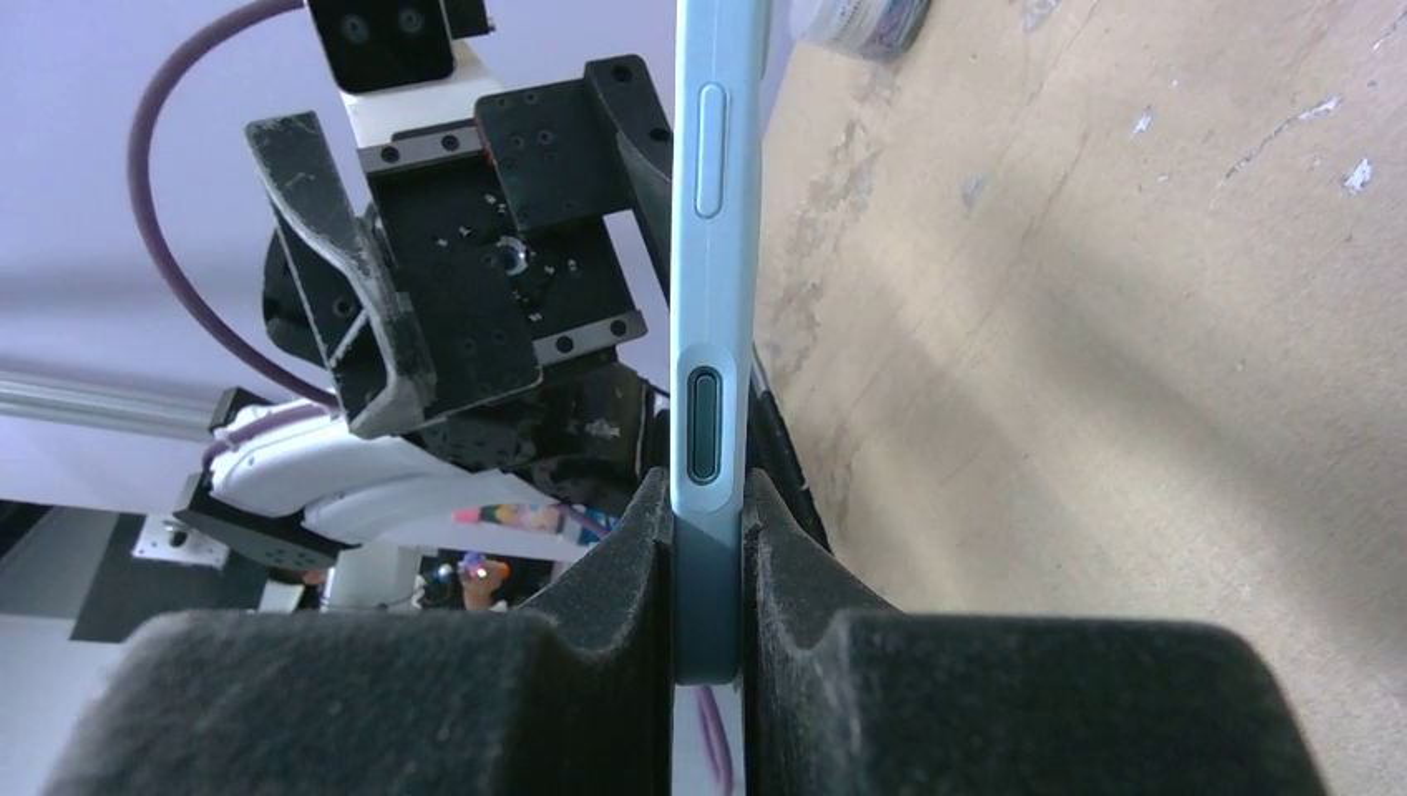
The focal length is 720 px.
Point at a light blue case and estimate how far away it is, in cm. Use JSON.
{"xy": [720, 40], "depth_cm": 9.0}
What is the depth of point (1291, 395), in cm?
16.1
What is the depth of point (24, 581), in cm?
275.5
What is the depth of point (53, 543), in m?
2.884
